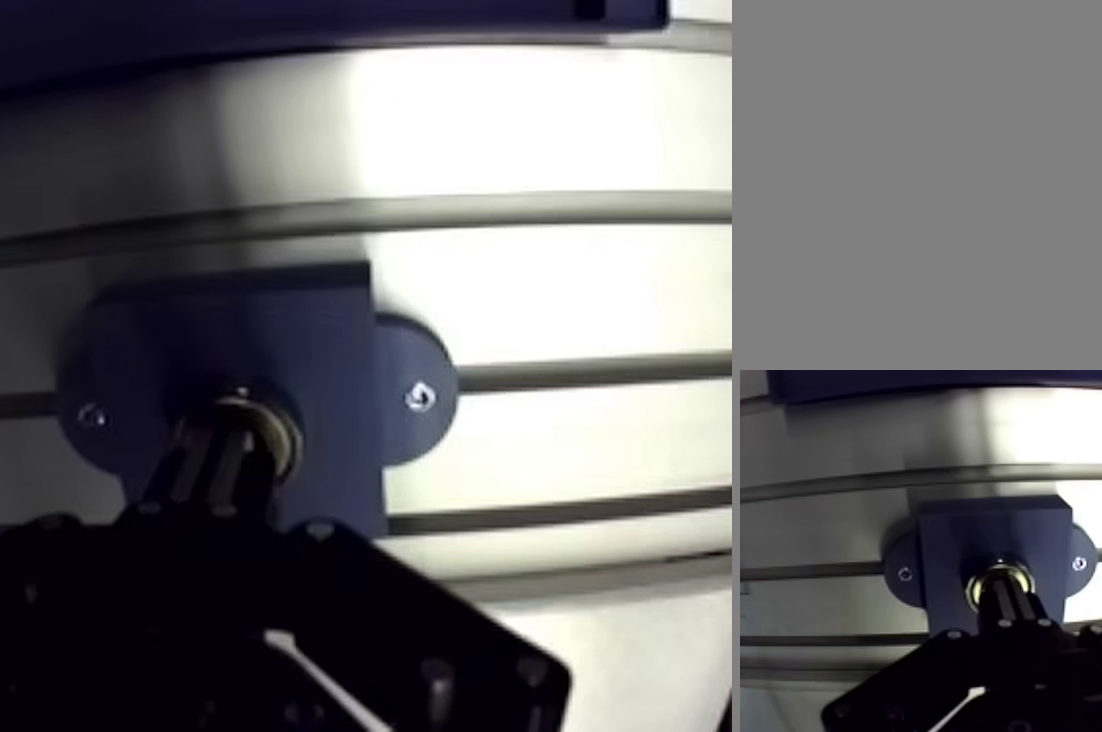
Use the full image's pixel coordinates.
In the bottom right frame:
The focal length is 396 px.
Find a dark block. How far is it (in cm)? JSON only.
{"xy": [950, 541], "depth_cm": 18.9}
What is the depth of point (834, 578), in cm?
22.4
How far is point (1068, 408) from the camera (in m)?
0.184
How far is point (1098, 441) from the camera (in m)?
0.190
